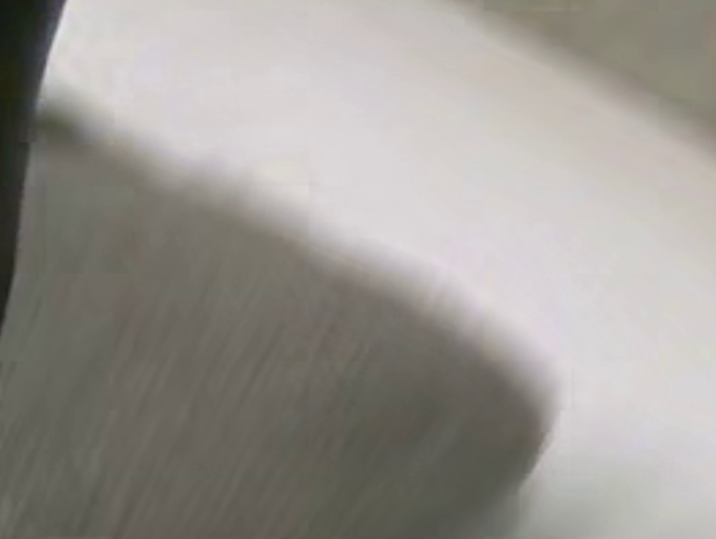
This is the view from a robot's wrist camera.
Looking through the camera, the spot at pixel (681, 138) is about 0.683 metres away.
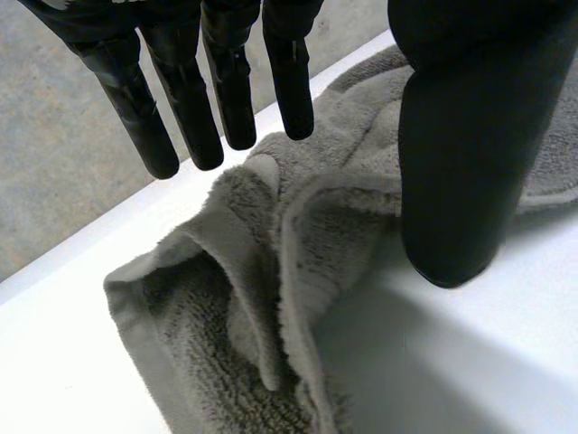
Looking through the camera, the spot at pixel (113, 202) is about 0.617 metres away.
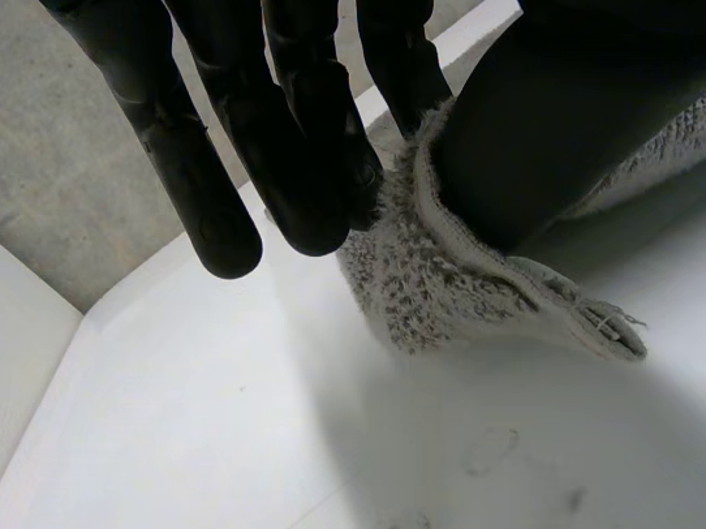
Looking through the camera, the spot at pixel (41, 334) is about 0.553 metres away.
